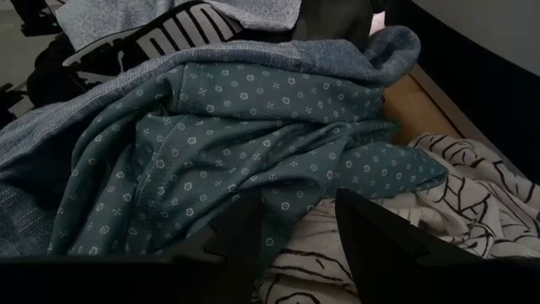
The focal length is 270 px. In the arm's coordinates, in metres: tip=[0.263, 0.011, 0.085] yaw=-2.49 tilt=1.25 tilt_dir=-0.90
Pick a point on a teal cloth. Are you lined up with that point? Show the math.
Teal cloth: at (225, 127)
Spot straight below the gripper: (297, 199)
Gap right in the image ≈ -0.028 m
Gap up in the image ≈ 0.021 m
Image right, in the arm's axes = (cos(yaw), sin(yaw)) = (cos(-2.49), sin(-2.49)) = (-0.795, -0.606)
Image up, in the arm's axes = (-sin(yaw), cos(yaw)) = (0.606, -0.795)
Move = gap right * image right + gap up * image up = -0.028 * (-0.795, -0.606) + 0.021 * (0.606, -0.795) = (0.035, 0.000) m
Goal = tip + move = (0.263, 0.011) + (0.035, 0.000) = (0.298, 0.011) m
Distance to move = sqrt(0.035^2 + 0.000^2) = 0.035 m
Lined up (within 0.02 m)? 0.035 >= 0.02, so no
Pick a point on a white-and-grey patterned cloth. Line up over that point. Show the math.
White-and-grey patterned cloth: at (478, 210)
Spot straight below the gripper: (297, 199)
Gap right in the image ≈ 0.114 m
Gap up in the image ≈ 0.035 m (measured parallel to the ground, though from here the point appears below the landing spot)
Image right, in the arm's axes = (cos(yaw), sin(yaw)) = (cos(-2.49), sin(-2.49)) = (-0.795, -0.606)
Image up, in the arm's axes = (-sin(yaw), cos(yaw)) = (0.606, -0.795)
Move = gap right * image right + gap up * image up = 0.114 * (-0.795, -0.606) + 0.035 * (0.606, -0.795) = (-0.069, -0.097) m
Goal = tip + move = (0.263, 0.011) + (-0.069, -0.097) = (0.194, -0.086) m
Distance to move = sqrt((-0.069)^2 + (-0.097)^2) = 0.119 m
Lined up before the move (within 0.02 m)? 0.119 >= 0.02, so no
